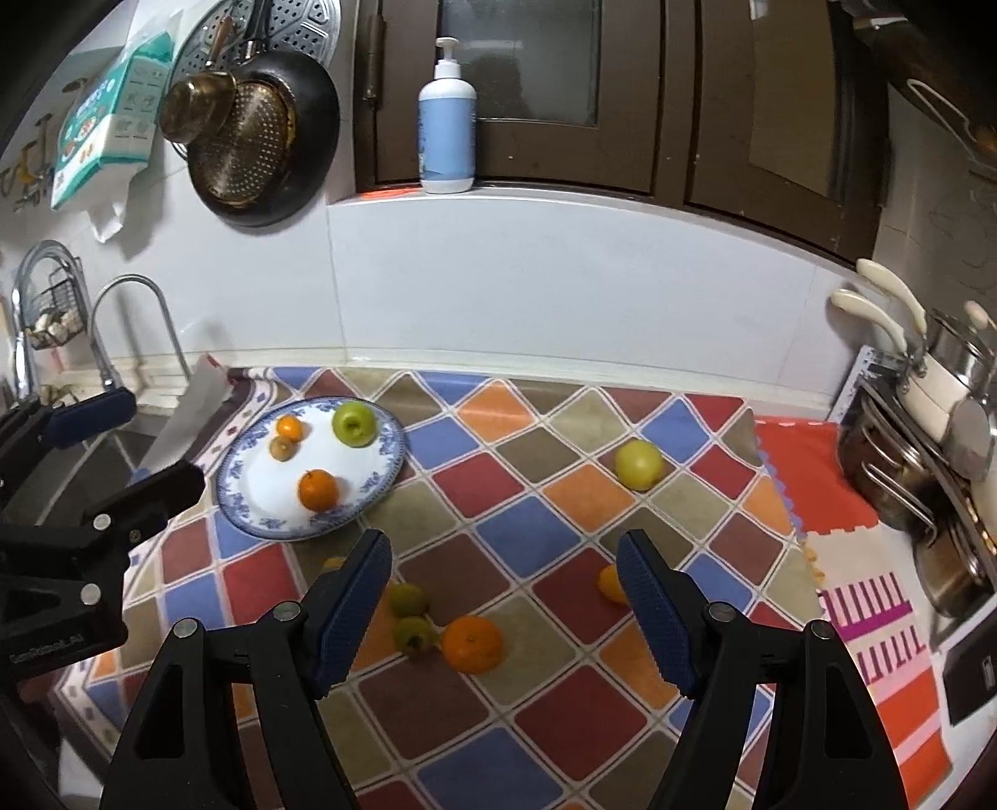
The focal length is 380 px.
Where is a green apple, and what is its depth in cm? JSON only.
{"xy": [354, 423], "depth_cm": 37.9}
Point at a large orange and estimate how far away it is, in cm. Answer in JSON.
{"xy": [472, 639], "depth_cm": 21.9}
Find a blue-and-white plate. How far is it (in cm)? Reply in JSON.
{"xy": [254, 485], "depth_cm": 34.6}
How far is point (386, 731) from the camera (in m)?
0.187
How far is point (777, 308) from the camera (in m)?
0.374
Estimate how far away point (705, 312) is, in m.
0.395
